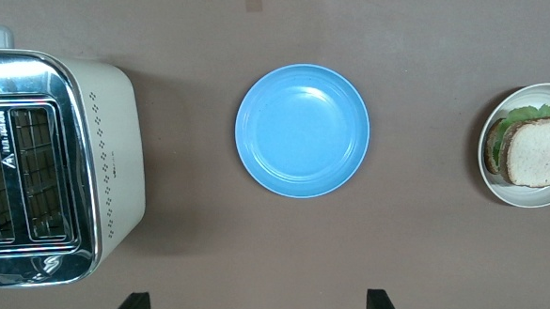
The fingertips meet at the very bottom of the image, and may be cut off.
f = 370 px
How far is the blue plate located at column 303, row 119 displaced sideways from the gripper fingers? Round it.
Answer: Close to 0.04 metres right.
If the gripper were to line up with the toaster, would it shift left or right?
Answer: It's left for the toaster.
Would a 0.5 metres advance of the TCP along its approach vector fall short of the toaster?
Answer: nope
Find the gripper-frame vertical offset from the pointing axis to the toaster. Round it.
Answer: Approximately 0.02 metres up.
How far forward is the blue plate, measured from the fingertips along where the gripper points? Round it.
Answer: Something like 0.39 metres.
